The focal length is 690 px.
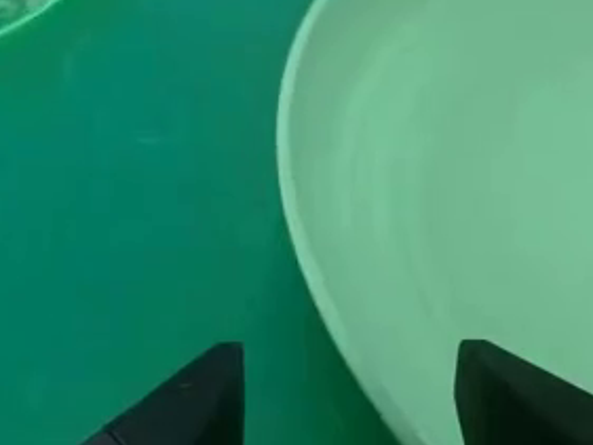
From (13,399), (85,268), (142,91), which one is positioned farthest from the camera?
(142,91)

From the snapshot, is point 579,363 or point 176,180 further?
point 176,180

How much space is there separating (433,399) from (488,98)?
99mm

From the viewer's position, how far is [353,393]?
0.157m

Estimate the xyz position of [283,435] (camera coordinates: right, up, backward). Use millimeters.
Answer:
(-3, -48, -150)

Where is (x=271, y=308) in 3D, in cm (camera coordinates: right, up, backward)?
(-0.6, -2.2, -17.0)

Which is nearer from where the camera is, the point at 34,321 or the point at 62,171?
the point at 34,321

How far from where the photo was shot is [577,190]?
0.189 m

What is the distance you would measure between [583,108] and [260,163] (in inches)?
3.84

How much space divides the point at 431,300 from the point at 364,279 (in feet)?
0.059

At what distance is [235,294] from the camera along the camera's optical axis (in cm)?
17.2

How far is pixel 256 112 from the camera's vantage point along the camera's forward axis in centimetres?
21.3

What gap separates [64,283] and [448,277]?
97 millimetres

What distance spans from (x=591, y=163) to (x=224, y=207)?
10.4 cm

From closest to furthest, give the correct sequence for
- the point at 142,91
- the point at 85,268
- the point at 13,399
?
the point at 13,399 < the point at 85,268 < the point at 142,91

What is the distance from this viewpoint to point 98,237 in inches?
7.19

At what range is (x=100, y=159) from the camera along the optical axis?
0.657ft

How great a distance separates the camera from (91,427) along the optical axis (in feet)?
0.492

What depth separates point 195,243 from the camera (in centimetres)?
18.2

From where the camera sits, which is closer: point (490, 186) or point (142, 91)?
point (490, 186)

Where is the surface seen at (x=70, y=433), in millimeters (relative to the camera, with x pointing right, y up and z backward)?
(-50, -47, -149)

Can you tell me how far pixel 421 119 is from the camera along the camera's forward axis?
0.194 meters
